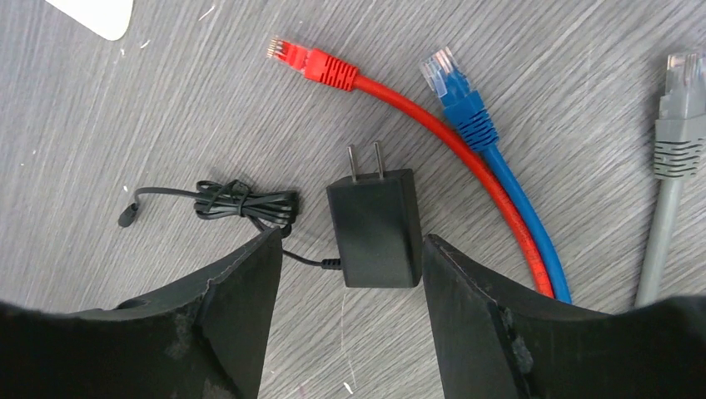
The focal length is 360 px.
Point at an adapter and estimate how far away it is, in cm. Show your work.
Pixel: (371, 197)
Edges: (333, 223), (417, 211)
Size in pixels = √((417 − 333)² + (223 − 211)²) = 85 px
True size ≈ 3.8 cm
Depth = focal length × true size / size in pixels = 360 × 3.8 / 85 = 16.1 cm
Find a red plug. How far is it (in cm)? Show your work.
Pixel: (327, 70)
Edges: (307, 78), (317, 49)
Size in pixels = √((317 − 307)² + (78 − 49)²) = 31 px
True size ≈ 1.3 cm
Depth = focal length × true size / size in pixels = 360 × 1.3 / 31 = 15.1 cm
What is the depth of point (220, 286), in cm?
8.8
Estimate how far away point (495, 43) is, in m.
0.14
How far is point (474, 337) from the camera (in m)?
0.08
